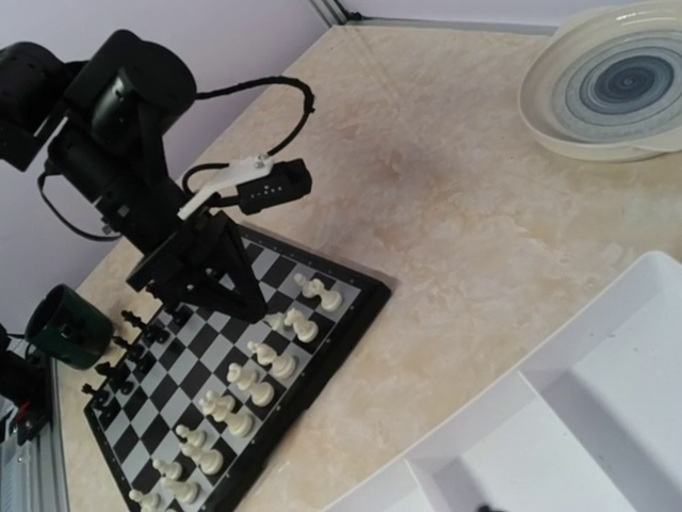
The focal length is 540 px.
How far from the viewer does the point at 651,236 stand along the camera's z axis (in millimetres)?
319

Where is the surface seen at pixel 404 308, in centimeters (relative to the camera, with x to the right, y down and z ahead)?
(5.2, 4.0, 41.2)

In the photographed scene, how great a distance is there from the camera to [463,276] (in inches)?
15.60

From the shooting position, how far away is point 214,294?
0.412m

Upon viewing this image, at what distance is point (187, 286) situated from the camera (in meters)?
0.400

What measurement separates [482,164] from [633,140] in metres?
0.134

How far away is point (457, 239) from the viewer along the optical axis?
423 mm

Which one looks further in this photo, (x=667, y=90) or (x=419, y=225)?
(x=419, y=225)

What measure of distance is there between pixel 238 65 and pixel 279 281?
57.2 centimetres

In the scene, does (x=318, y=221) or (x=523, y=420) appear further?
(x=318, y=221)

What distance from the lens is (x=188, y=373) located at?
49.6 cm

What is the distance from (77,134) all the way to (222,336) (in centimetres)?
22.9

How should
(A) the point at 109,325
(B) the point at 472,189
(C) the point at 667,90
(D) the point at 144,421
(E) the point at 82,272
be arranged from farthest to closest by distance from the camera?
1. (E) the point at 82,272
2. (A) the point at 109,325
3. (D) the point at 144,421
4. (B) the point at 472,189
5. (C) the point at 667,90

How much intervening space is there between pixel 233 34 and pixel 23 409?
0.692 meters

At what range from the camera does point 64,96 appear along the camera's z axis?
0.326m

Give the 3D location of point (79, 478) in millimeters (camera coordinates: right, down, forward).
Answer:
(-277, 240, 530)

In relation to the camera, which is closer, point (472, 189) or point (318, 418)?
point (318, 418)

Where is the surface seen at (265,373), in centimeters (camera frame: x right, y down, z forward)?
(-5.7, 9.5, 43.4)

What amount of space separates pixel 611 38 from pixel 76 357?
2.290 feet

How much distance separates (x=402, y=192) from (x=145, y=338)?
325mm

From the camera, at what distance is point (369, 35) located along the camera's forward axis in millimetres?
793

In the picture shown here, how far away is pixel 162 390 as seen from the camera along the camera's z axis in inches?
19.94

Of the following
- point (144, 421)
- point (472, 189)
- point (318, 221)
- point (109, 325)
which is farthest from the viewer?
point (109, 325)
